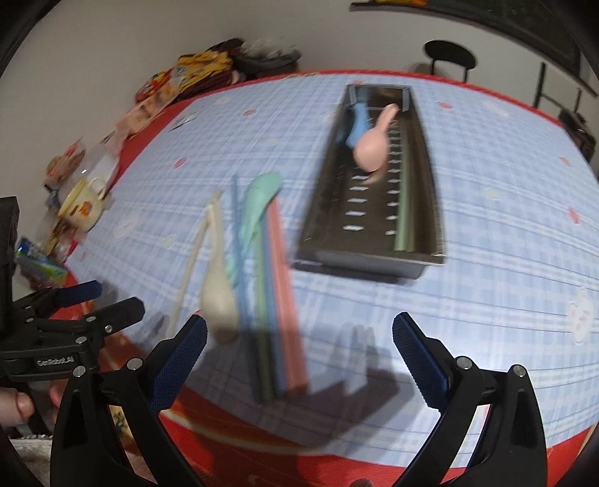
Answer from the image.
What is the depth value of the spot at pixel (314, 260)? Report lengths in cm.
The spot at pixel (314, 260) sits about 18.7 centimetres away.

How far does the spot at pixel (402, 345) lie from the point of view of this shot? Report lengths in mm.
I'd say 96 millimetres.

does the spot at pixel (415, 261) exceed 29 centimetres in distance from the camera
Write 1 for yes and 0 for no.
0

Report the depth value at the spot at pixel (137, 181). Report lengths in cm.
About 36.2 centimetres.

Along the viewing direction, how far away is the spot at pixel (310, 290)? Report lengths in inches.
Looks like 6.9 inches.

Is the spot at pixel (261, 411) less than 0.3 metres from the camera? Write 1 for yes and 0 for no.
1

